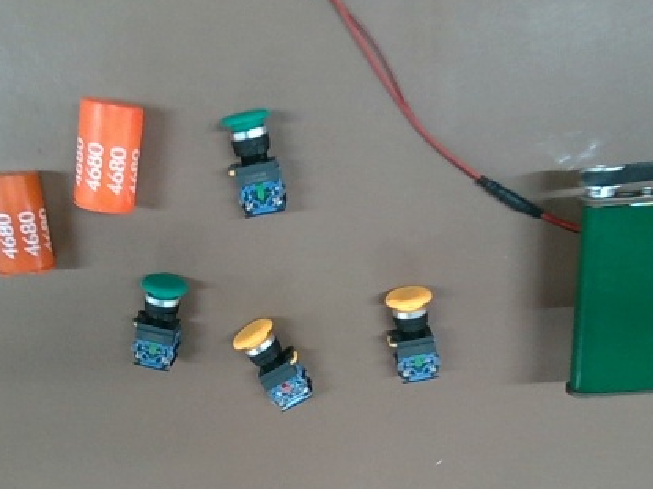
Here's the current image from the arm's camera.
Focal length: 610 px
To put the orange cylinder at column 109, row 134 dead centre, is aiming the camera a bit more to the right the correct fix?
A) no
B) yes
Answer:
A) no
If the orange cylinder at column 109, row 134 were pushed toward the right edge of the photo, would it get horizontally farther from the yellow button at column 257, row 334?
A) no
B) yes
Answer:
A) no
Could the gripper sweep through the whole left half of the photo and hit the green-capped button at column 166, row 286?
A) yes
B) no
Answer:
A) yes
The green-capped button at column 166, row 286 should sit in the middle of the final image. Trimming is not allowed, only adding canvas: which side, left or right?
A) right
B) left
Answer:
B) left
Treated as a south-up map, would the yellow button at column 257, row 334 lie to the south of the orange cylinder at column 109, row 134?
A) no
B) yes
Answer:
A) no
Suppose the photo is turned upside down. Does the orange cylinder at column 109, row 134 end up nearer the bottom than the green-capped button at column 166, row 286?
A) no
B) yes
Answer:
B) yes
